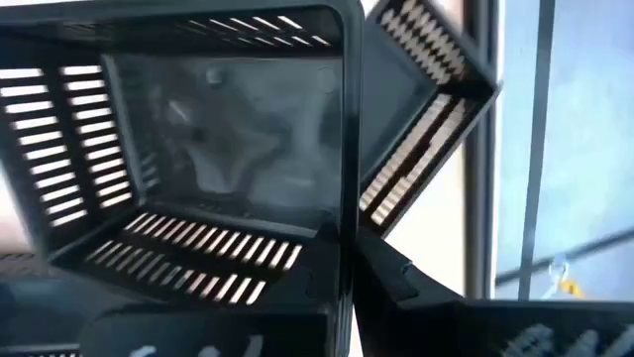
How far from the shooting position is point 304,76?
20.3 cm

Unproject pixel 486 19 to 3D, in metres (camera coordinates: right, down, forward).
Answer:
(0.142, -0.131, 0.260)

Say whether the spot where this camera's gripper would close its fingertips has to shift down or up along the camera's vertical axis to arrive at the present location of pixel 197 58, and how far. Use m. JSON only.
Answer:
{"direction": "up", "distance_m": 0.098}

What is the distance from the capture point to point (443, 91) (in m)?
0.282

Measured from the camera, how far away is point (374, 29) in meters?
0.249

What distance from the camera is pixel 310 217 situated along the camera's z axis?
0.228m

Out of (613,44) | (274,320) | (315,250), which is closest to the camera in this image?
(274,320)

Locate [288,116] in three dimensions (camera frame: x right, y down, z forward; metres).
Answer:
(-0.016, -0.042, 0.215)

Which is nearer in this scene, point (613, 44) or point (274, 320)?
point (274, 320)

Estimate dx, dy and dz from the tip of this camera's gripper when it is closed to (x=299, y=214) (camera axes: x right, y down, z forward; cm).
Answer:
(-2.0, 0.7, 12.1)

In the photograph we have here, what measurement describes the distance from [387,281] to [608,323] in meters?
0.037

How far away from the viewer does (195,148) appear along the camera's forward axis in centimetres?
23.4

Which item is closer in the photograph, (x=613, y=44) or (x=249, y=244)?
(x=249, y=244)

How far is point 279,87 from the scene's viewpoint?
0.209 m

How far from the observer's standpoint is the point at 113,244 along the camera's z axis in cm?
20.9

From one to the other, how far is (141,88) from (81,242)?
0.361ft

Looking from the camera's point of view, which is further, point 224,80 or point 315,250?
point 224,80

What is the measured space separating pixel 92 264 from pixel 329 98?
0.583 feet

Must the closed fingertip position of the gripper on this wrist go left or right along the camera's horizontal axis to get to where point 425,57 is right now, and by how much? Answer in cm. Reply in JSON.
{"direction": "right", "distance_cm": 8.2}

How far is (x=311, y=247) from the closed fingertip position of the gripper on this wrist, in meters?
0.028

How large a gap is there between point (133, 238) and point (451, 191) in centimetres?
28.3

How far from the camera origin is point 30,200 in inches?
7.19

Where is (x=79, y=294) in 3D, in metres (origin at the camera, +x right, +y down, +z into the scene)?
(-0.194, 0.095, 0.263)

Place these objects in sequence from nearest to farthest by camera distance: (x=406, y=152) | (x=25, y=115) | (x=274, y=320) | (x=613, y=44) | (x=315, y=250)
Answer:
(x=274, y=320), (x=315, y=250), (x=25, y=115), (x=406, y=152), (x=613, y=44)

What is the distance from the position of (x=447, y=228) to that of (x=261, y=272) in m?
0.224

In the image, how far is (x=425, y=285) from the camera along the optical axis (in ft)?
0.214

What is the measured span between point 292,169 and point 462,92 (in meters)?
0.171
